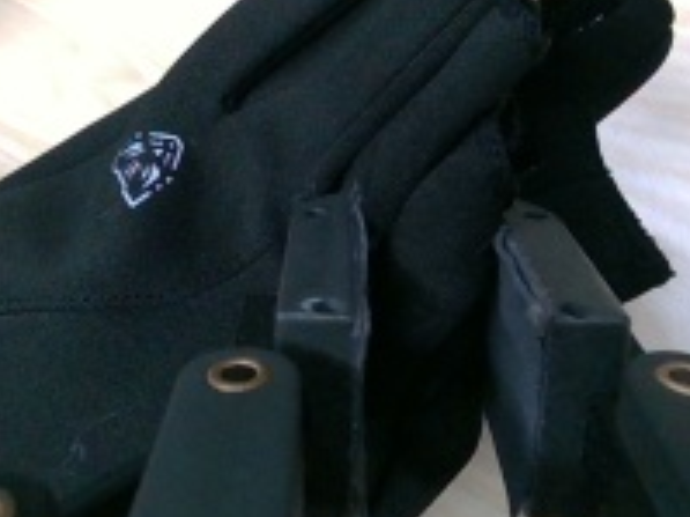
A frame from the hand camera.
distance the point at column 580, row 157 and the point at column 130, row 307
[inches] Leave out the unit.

2.7

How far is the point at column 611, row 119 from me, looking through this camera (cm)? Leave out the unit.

21.2

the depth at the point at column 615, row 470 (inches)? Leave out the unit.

2.7

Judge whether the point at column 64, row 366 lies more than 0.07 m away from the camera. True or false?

true

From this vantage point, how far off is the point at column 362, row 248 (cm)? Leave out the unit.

8.5

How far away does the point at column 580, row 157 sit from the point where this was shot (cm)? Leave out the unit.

10.6

